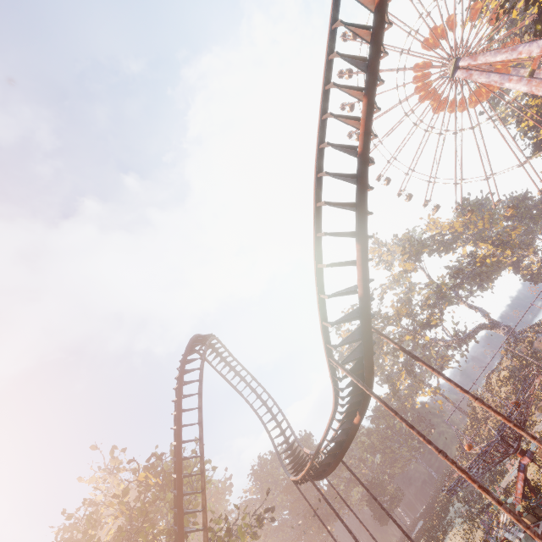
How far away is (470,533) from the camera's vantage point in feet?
73.3

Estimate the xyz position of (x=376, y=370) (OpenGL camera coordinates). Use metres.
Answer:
(29.33, -27.68, -75.38)

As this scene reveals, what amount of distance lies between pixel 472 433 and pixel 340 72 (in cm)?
6915

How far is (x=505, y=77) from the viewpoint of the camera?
33.3 metres

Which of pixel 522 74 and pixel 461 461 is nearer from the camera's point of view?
pixel 522 74

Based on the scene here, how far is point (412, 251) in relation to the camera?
6069cm

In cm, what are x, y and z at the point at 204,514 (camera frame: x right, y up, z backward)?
(-392, -1436, -1598)

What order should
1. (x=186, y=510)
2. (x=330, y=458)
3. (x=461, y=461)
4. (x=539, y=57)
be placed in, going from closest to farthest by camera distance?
(x=330, y=458)
(x=186, y=510)
(x=539, y=57)
(x=461, y=461)

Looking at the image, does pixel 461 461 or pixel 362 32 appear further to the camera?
pixel 461 461

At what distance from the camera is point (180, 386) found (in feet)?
61.1

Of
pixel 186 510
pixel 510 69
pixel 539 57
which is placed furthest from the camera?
pixel 510 69

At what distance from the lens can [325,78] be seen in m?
8.55

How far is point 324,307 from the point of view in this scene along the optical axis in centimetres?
889

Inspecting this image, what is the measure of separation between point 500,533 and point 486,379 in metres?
37.7

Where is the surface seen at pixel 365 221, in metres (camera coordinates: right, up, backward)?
(2.89, 1.51, -8.28)

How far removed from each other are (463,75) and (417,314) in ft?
123

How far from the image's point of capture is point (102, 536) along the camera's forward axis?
5119 cm

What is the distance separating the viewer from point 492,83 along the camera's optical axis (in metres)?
34.6

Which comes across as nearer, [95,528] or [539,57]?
[95,528]

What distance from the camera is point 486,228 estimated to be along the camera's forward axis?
61.6m

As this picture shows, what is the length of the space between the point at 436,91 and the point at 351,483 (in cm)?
7643

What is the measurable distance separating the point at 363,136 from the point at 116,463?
102 ft

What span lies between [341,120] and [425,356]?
72.8 m
